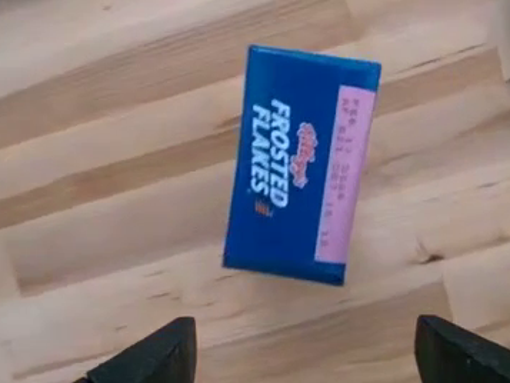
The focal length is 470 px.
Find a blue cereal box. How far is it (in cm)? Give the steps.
Position in the image: (310, 90)
Edge pixels: (280, 274), (316, 54)
Size in the image = sqrt((316 - 280)**2 + (274 - 54)**2) = 223 px
Physical size ~ 6.9 cm
Distance = focal length * physical size / size in the image = 470 * 6.9 / 223 = 14.5 cm
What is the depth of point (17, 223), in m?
0.28
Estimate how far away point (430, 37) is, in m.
0.26
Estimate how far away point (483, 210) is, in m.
0.27
